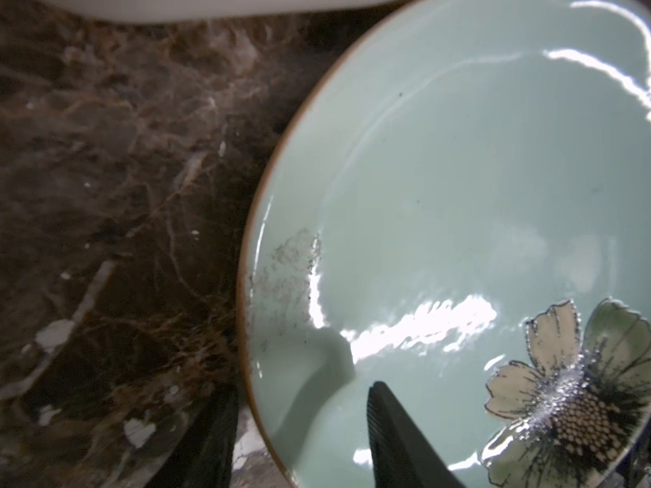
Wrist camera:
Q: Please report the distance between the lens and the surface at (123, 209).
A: 73 mm or so.
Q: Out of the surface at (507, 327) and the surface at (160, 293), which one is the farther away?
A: My answer is the surface at (507, 327).
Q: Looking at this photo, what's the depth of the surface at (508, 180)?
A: The camera is 115 mm from the surface at (508, 180).
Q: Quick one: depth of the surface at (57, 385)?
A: Maybe 72 mm.
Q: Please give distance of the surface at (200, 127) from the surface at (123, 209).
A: It comes to 32 mm.
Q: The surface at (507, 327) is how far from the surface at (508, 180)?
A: ~61 mm
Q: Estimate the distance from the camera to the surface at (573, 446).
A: Maybe 145 mm.
